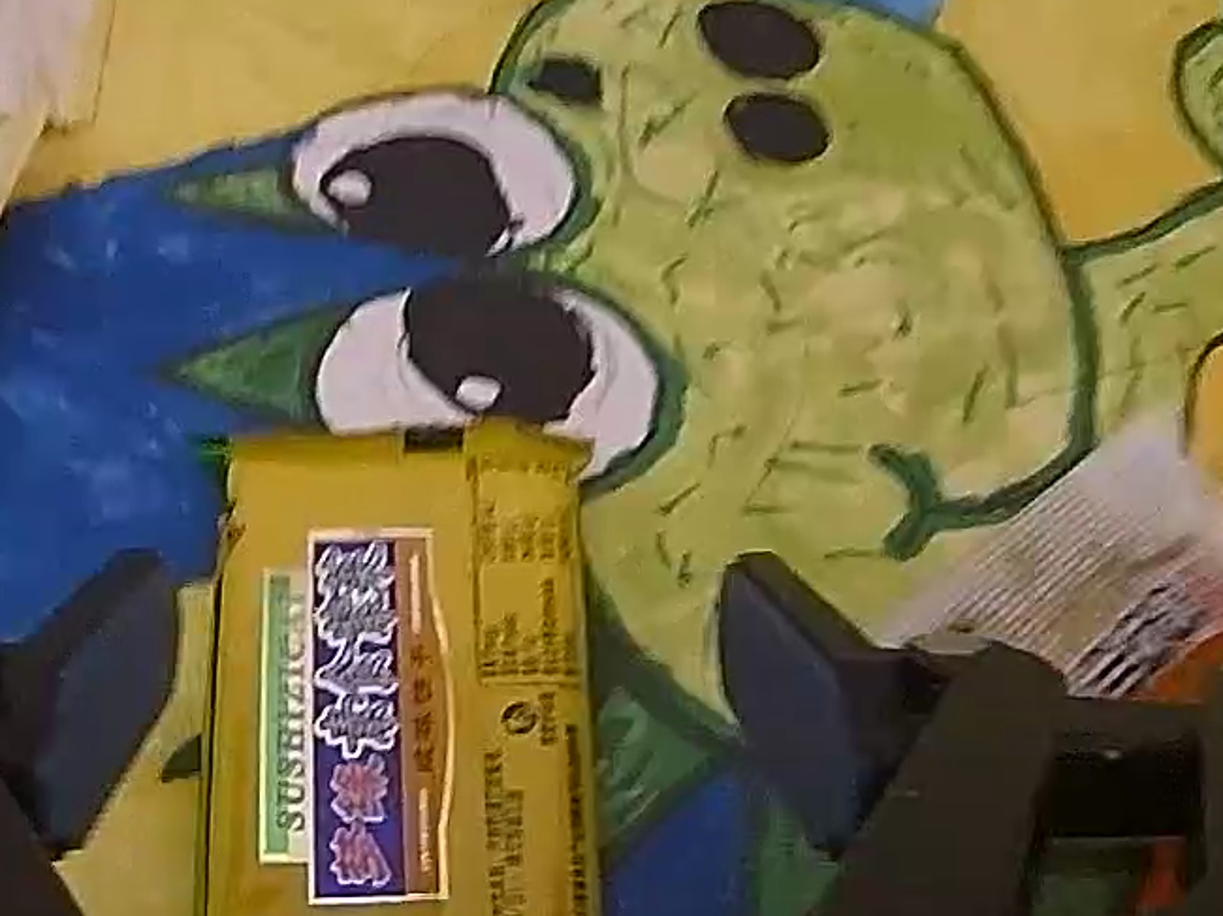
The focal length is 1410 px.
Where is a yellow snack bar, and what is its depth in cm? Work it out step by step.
Pixel: (396, 753)
Edges: (213, 692), (587, 692)
Apparent size = 587 - 213 = 374 px
Real size ≈ 5.0 cm
Depth = focal length * real size / apparent size = 1410 * 5.0 / 374 = 18.9 cm
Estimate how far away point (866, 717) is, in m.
0.10
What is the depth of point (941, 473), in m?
0.21
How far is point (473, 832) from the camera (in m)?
0.17
